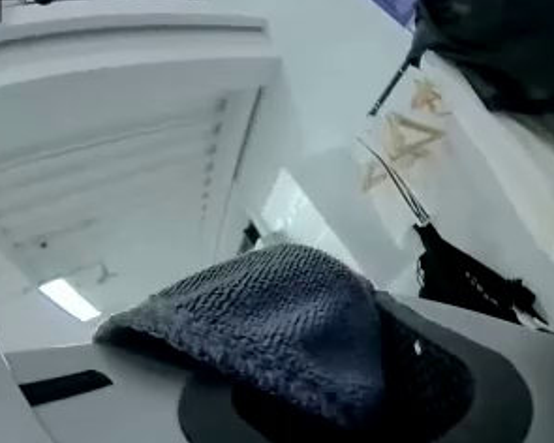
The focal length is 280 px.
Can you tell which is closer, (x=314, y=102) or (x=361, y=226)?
(x=361, y=226)

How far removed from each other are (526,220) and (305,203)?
849 mm

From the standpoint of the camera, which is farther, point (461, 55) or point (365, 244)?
point (365, 244)

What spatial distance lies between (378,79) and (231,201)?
2086mm

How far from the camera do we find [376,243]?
3.683ft

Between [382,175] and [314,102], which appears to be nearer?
[382,175]

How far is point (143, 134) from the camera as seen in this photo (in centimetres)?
189.8

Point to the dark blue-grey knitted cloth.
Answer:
(265, 327)

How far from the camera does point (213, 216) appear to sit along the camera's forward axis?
3250 millimetres

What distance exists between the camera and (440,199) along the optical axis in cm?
101.0

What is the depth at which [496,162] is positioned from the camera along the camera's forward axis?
460 millimetres

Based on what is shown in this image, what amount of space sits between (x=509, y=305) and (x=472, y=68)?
0.770 metres

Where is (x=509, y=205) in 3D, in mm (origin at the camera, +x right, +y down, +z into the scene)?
(799, -19, 777)

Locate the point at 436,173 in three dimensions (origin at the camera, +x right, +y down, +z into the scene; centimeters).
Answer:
(61.8, -17.2, 97.8)

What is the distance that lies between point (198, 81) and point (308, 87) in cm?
59.7

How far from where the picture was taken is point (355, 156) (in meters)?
1.308

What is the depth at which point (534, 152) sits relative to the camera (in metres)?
0.395

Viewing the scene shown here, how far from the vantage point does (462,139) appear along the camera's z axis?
83.2 centimetres
